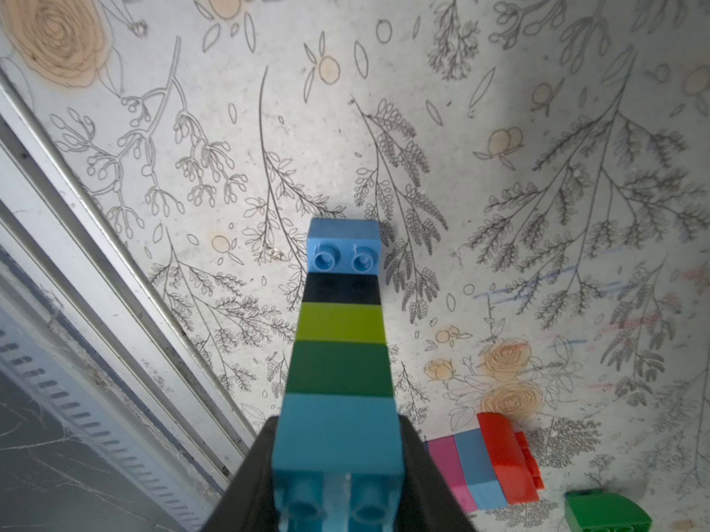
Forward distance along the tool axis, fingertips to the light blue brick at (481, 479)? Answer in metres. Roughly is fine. About 0.05 m, forward only.
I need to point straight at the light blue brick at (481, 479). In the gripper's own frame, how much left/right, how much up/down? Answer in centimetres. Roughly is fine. You'd move 9 cm right and 12 cm down.
